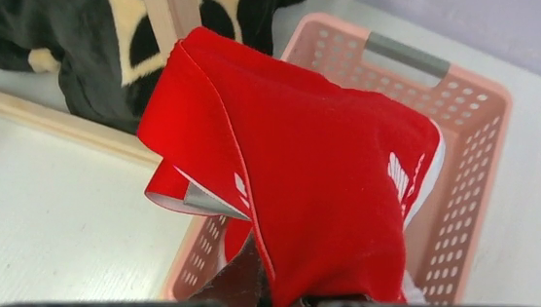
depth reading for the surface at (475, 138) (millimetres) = 411
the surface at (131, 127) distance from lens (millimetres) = 375
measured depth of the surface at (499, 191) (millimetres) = 431
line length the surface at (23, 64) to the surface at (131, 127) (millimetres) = 157
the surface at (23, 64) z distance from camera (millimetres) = 437
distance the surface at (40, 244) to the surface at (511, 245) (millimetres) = 459
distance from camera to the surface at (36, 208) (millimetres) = 408
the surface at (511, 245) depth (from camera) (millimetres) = 410
